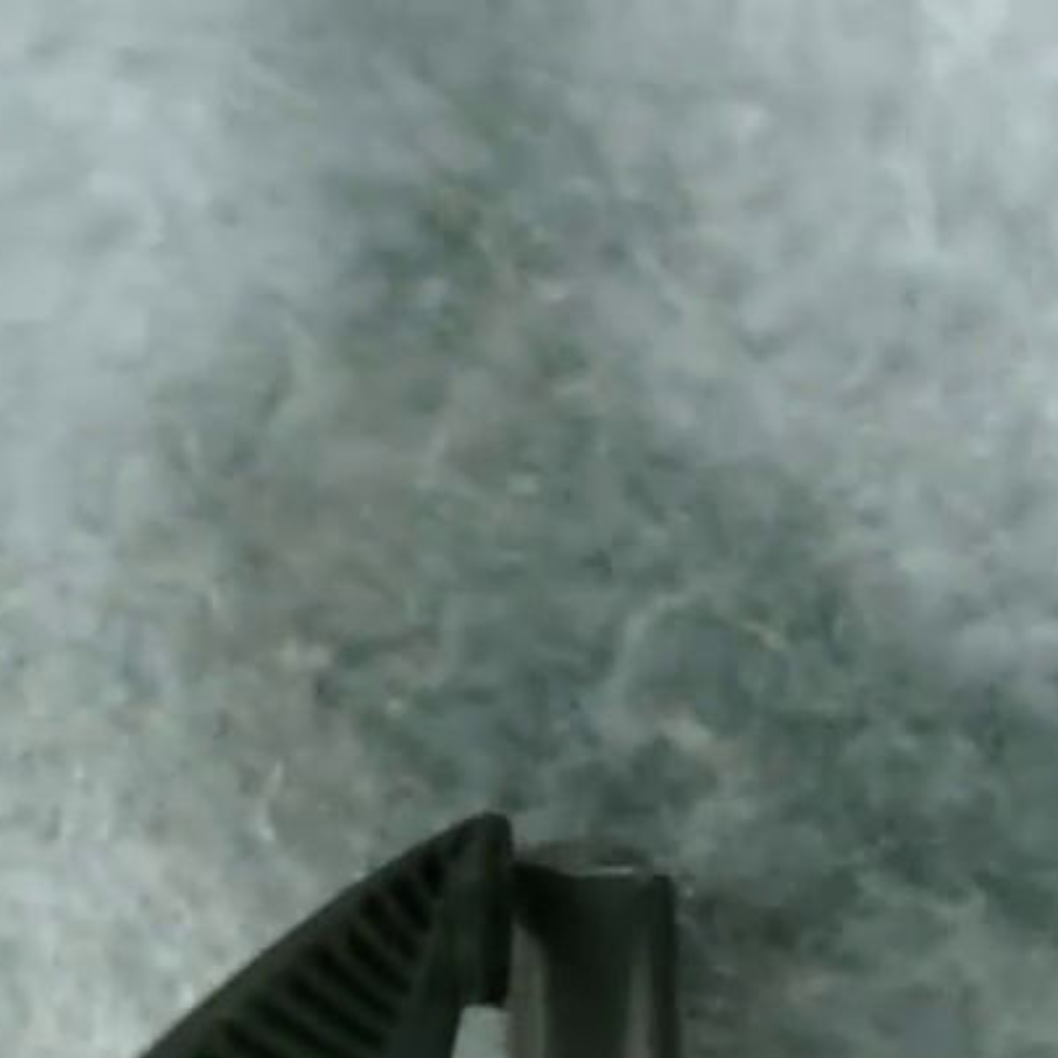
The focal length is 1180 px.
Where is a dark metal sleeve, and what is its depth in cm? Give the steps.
Position in the image: (594, 1027)
Opposite edges: (511, 1030), (679, 1024)
Span in the image = sqrt((679 - 511)^2 + (1030 - 1024)^2) = 168 px
Real span ≈ 1.7 cm
Depth = focal length * real span / span in the image = 1180 * 1.7 / 168 = 11.9 cm
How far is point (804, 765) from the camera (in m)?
0.12
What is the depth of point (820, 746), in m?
0.12
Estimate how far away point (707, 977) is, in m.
0.13
